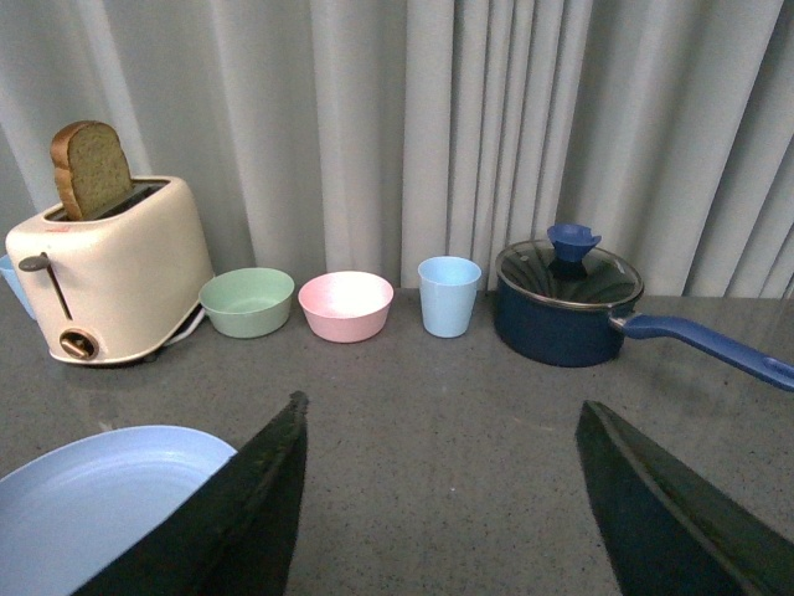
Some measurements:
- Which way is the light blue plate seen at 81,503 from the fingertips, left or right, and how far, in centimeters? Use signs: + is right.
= -25.7
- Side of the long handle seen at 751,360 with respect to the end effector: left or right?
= right
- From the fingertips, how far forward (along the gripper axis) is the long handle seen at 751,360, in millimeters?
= 261
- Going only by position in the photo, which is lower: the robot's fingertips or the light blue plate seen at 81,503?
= the light blue plate seen at 81,503
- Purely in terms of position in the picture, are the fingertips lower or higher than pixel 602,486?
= higher
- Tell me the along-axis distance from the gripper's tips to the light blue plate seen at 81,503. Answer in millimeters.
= 178
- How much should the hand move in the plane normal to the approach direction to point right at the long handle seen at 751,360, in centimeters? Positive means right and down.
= 29.2, 18.0
